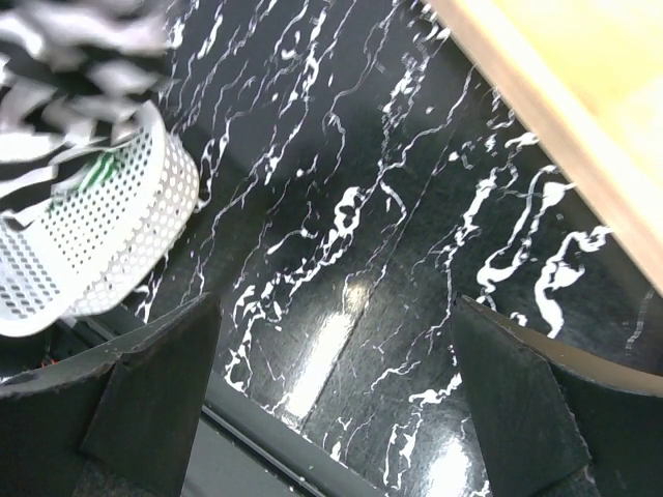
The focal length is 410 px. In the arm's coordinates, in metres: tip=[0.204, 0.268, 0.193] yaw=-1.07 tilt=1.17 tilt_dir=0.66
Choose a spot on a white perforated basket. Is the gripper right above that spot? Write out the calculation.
White perforated basket: at (107, 261)
Where the gripper would land: (416, 335)
Offset right in the picture: about -0.223 m
Offset up in the picture: about 0.058 m
Picture right, in the arm's axes = (cos(yaw), sin(yaw)) = (cos(-1.07), sin(-1.07)) = (0.480, -0.877)
Picture up, in the arm's axes = (-sin(yaw), cos(yaw)) = (0.877, 0.480)
Move = offset right * picture right + offset up * picture up = -0.223 * (0.480, -0.877) + 0.058 * (0.877, 0.480) = (-0.056, 0.223) m
New position = tip + move = (0.204, 0.268) + (-0.056, 0.223) = (0.148, 0.491) m
Distance to move = sqrt((-0.056)^2 + 0.223^2) = 0.230 m
Lined up (within 0.02 m)? 0.230 >= 0.02, so no
